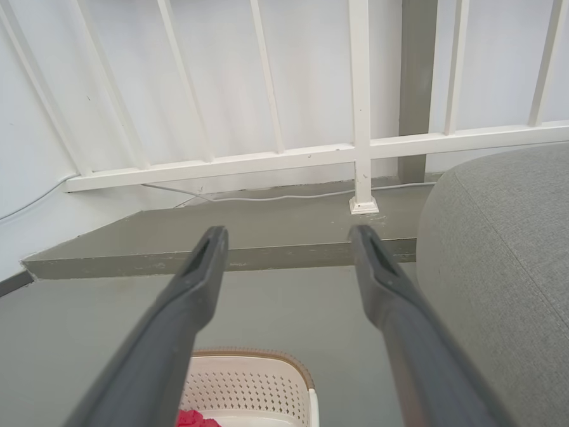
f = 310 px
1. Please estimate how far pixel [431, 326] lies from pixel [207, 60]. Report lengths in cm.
99.7
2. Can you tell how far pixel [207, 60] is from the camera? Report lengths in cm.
90.7
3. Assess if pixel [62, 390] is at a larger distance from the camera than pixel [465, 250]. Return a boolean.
True
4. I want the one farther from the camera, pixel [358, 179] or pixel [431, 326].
pixel [358, 179]
